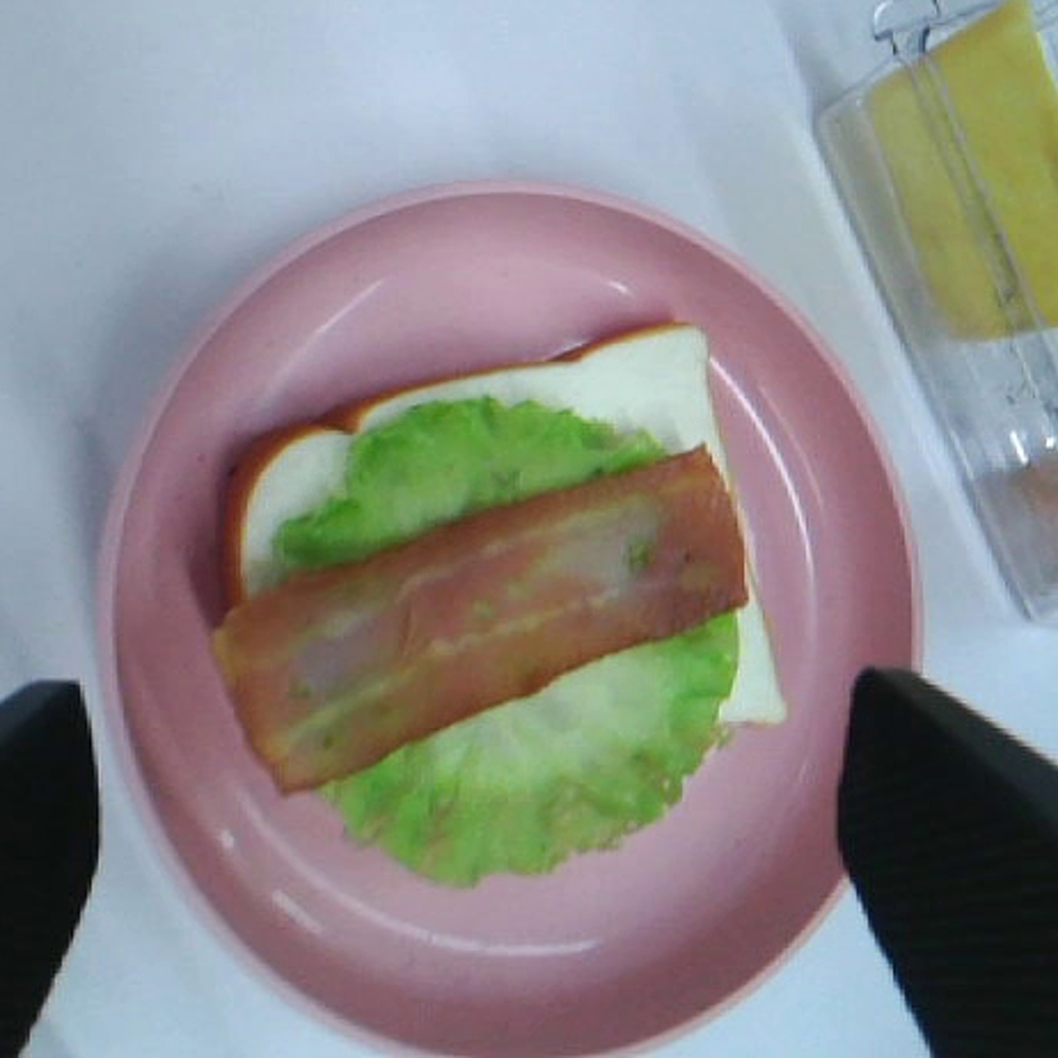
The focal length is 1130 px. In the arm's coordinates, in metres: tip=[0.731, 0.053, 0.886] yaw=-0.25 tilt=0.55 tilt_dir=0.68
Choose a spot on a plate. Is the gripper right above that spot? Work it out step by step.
Plate: at (605, 953)
Spot straight below the gripper: (249, 645)
Offset right in the picture ≈ 0.096 m
Offset up in the picture ≈ -0.081 m
Picture right, in the arm's axes = (cos(yaw), sin(yaw)) = (cos(-0.25), sin(-0.25)) = (0.969, -0.247)
Picture up, in the arm's axes = (-sin(yaw), cos(yaw)) = (0.247, 0.969)
Move = offset right × picture right + offset up × picture up = 0.096 × (0.969, -0.247) + (-0.081) × (0.247, 0.969) = (0.073, -0.102) m
Goal = tip + move = (0.731, 0.053) + (0.073, -0.102) = (0.804, -0.049) m
Length of the move = √(0.073² + (-0.102)²) = 0.125 m
Lined up (within 0.02 m)? 0.125 ≥ 0.02, so no
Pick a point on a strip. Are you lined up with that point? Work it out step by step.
Strip: at (367, 656)
Spot straight below the gripper: (249, 645)
Offset right in the picture ≈ 0.025 m
Offset up in the picture ≈ -0.003 m
Picture right, in the arm's axes = (cos(yaw), sin(yaw)) = (cos(-0.25), sin(-0.25)) = (0.969, -0.247)
Picture up, in the arm's axes = (-sin(yaw), cos(yaw)) = (0.247, 0.969)
Move = offset right × picture right + offset up × picture up = 0.025 × (0.969, -0.247) + (-0.003) × (0.247, 0.969) = (0.023, -0.009) m
Goal = tip + move = (0.731, 0.053) + (0.023, -0.009) = (0.754, 0.044) m
Length of the move = √(0.023² + (-0.009)²) = 0.025 m
Lined up (within 0.02 m)? 0.025 ≥ 0.02, so no
